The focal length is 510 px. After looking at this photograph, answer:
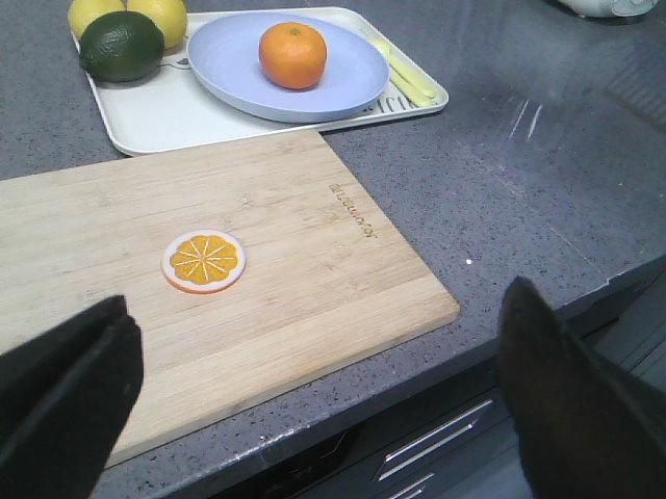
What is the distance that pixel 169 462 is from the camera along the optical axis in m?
0.281

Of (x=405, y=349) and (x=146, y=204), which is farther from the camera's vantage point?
(x=146, y=204)

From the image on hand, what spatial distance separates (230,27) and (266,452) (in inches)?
19.48

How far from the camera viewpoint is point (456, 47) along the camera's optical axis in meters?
0.724

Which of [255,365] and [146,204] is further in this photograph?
[146,204]

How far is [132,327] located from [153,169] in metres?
0.354

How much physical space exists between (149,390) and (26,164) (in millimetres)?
245

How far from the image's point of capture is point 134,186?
0.409 m

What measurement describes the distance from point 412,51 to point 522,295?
650 mm

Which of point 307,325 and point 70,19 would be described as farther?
point 70,19

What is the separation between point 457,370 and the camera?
0.375 m

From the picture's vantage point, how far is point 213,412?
29.4 centimetres

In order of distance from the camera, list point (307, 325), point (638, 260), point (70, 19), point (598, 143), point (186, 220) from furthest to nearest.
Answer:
point (598, 143) → point (70, 19) → point (638, 260) → point (186, 220) → point (307, 325)

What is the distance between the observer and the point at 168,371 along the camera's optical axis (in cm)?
30.5

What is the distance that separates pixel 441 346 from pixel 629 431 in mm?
298

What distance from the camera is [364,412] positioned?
33.7 cm

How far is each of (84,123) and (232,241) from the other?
8.35 inches

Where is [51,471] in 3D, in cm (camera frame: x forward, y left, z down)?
(7.4, 4.1, 3.5)

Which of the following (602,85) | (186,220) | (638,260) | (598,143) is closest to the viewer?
(186,220)

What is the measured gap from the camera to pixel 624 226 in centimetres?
48.2

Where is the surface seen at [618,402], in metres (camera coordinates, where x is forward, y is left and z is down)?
(0.072, -0.040, 0.025)

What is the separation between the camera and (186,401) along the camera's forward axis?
295 millimetres

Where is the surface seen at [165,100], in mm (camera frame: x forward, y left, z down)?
(522, 171, -129)
